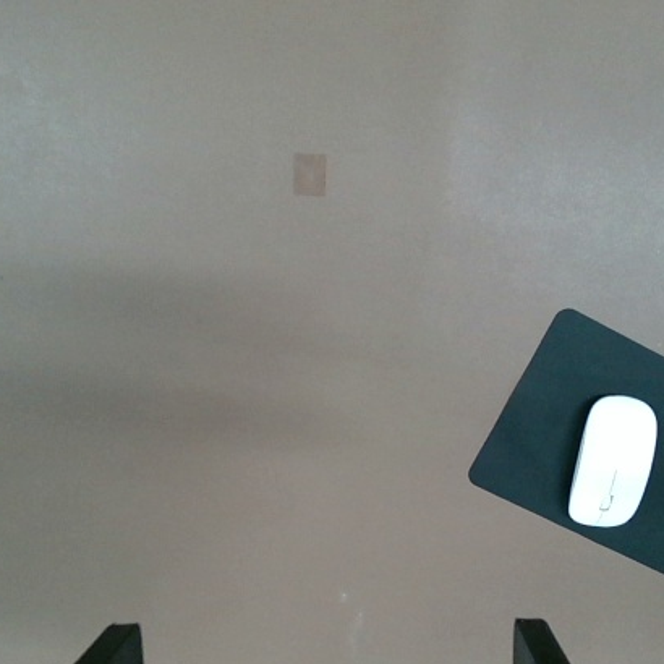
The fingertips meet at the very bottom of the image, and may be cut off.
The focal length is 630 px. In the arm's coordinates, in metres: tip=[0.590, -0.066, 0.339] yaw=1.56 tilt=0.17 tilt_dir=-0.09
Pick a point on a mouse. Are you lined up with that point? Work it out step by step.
Mouse: at (619, 438)
Spot straight below the gripper: (363, 361)
Offset right in the picture ≈ 0.201 m
Offset up in the picture ≈ -0.061 m
Picture right, in the arm's axes = (cos(yaw), sin(yaw)) = (cos(1.56), sin(1.56)) = (0.011, 1.000)
Picture up, in the arm's axes = (-sin(yaw), cos(yaw)) = (-1.000, 0.011)
Move = offset right × picture right + offset up × picture up = 0.201 × (0.011, 1.000) + (-0.061) × (-1.000, 0.011) = (0.063, 0.200) m
New position = tip + move = (0.590, -0.066) + (0.063, 0.200) = (0.653, 0.134) m
Length of the move = √(0.063² + 0.200²) = 0.210 m
Lined up (within 0.02 m)? 0.210 ≥ 0.02, so no
